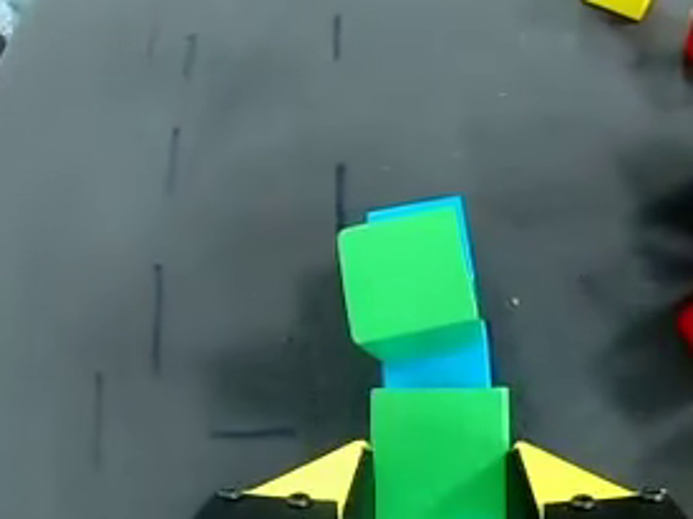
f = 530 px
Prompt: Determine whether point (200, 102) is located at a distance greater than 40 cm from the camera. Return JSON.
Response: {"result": false}

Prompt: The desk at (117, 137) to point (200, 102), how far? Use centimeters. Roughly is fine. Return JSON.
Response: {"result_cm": 5}

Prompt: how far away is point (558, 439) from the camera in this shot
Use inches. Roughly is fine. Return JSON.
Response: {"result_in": 6}

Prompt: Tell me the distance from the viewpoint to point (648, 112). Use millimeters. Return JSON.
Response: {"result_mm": 184}

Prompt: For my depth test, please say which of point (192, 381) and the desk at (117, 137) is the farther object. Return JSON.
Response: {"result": "desk at (117, 137)"}

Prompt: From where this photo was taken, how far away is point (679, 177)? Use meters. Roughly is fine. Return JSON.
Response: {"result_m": 0.17}

